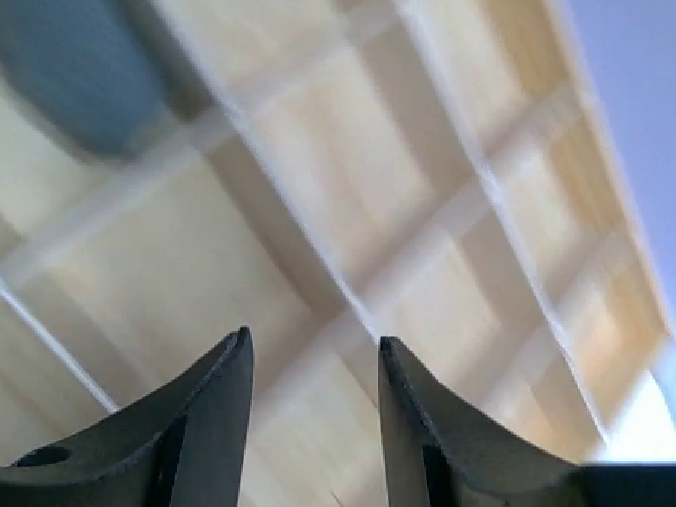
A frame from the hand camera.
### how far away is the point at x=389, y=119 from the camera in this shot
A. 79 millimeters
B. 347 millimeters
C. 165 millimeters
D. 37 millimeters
B

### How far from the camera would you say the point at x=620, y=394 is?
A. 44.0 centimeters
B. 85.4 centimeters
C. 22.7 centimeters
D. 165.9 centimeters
A

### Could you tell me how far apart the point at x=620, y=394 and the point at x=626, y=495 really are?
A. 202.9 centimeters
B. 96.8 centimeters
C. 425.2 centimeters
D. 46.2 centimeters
D

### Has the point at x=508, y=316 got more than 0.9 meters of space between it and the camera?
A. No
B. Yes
A

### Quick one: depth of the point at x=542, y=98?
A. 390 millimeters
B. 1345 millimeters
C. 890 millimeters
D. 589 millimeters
A

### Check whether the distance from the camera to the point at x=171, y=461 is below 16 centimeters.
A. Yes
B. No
A

